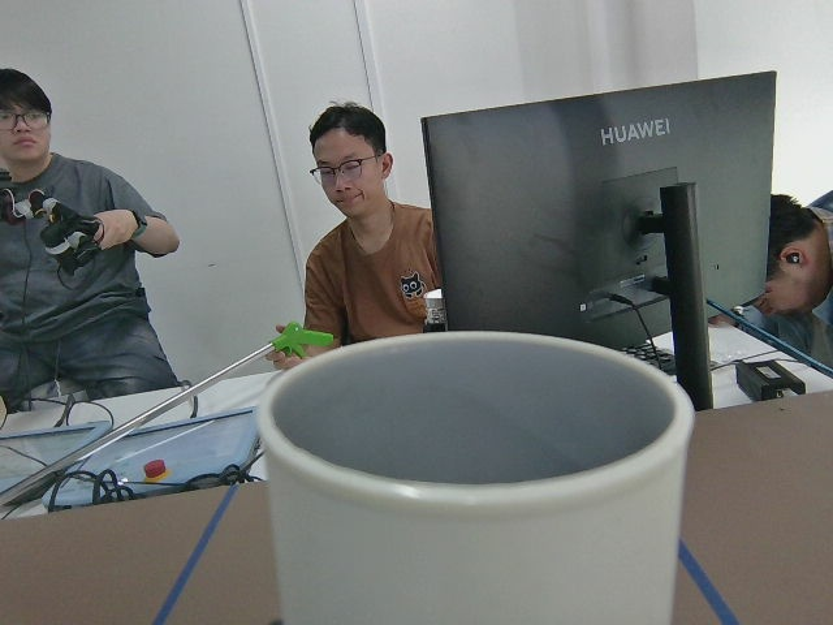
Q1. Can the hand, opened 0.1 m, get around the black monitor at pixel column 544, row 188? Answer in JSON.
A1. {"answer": false}

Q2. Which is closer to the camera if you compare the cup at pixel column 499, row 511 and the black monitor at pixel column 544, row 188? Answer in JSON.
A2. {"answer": "cup"}

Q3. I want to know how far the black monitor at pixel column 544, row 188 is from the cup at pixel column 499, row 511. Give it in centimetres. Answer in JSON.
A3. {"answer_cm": 62.4}

